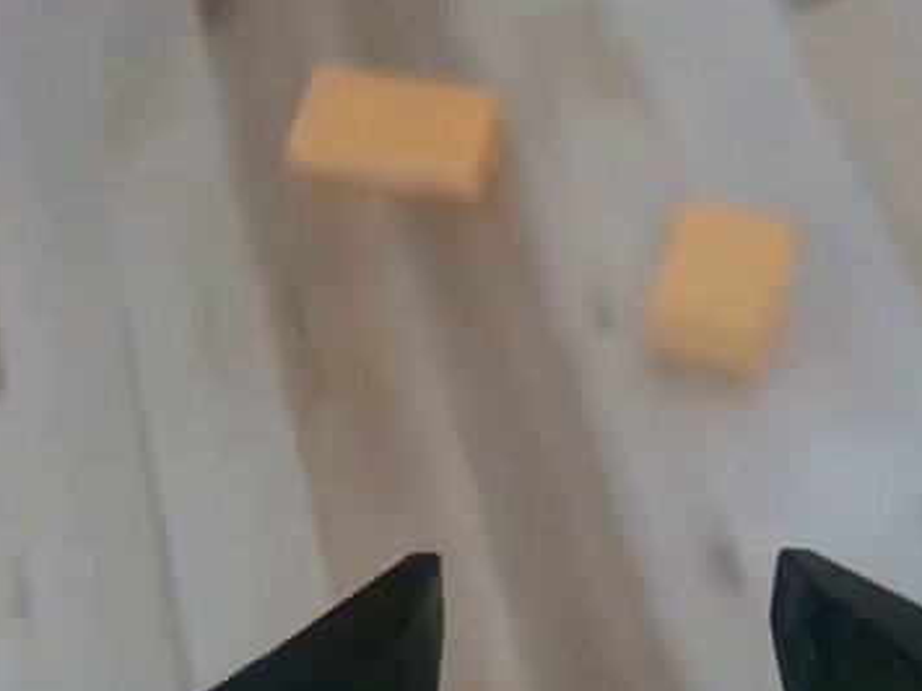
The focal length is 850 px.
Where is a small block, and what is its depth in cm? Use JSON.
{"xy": [723, 287], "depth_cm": 19.9}
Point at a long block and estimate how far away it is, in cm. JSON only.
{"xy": [390, 128], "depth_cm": 24.5}
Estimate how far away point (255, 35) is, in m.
0.283
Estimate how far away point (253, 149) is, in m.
0.269
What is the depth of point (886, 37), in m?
0.244
